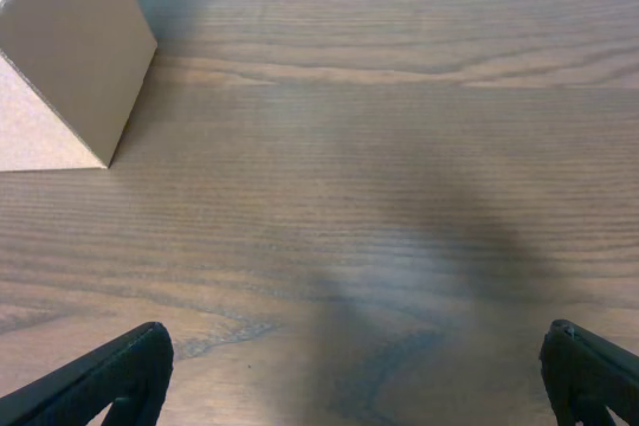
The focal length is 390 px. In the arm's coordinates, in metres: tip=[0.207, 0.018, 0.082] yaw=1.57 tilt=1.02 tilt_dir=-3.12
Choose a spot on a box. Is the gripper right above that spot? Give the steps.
Box: at (65, 49)
Going straight down, the gripper lands at: (360, 404)
Error right in the picture ≈ -0.162 m
Error up in the picture ≈ 0.169 m
Picture right, in the arm's axes = (cos(yaw), sin(yaw)) = (cos(1.57), sin(1.57)) = (0.001, 1.000)
Picture up, in the arm's axes = (-sin(yaw), cos(yaw)) = (-1.000, 0.001)
Move = error right · picture right + error up · picture up = -0.162 · (0.001, 1.000) + 0.169 · (-1.000, 0.001) = (-0.169, -0.162) m
New position = tip + move = (0.207, 0.018) + (-0.169, -0.162) = (0.038, -0.144) m
Length of the move = √((-0.169)² + (-0.162)²) = 0.234 m
Lined up (within 0.02 m)? 0.234 ≥ 0.02, so no
